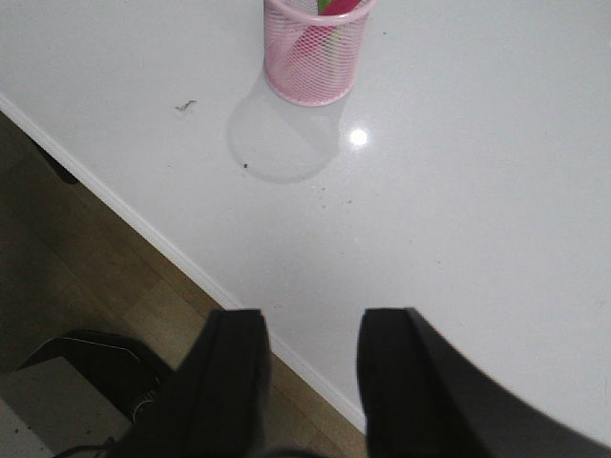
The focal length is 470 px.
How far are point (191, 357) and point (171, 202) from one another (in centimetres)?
28.1

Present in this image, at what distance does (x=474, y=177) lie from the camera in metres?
0.387

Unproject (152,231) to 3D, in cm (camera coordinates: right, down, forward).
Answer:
(-11.2, 1.0, 35.2)

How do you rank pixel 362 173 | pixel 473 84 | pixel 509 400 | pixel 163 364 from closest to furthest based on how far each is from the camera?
pixel 509 400 → pixel 362 173 → pixel 473 84 → pixel 163 364

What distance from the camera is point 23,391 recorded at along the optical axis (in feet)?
2.603

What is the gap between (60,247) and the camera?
1.166 meters

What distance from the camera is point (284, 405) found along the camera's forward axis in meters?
1.006

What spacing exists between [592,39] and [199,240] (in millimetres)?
411

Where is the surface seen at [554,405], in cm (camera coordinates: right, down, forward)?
(17.2, 12.9, 32.4)

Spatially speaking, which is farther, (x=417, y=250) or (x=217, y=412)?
(x=417, y=250)

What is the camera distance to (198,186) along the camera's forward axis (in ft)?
1.208

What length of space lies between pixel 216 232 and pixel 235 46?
0.580 ft

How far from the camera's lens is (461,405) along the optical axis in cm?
7.7

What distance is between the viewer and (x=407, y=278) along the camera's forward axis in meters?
0.351

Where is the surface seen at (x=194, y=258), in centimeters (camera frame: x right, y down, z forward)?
(-8.0, 3.0, 34.7)

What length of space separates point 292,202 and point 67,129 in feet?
0.624

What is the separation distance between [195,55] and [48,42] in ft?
0.413

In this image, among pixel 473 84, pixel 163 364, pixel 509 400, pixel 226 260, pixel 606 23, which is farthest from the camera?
pixel 163 364

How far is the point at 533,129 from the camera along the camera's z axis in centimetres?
40.8

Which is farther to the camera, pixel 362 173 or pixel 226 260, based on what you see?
pixel 362 173

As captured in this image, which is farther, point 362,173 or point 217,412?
point 362,173

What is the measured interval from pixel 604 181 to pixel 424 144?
0.496ft

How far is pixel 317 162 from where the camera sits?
1.256 feet
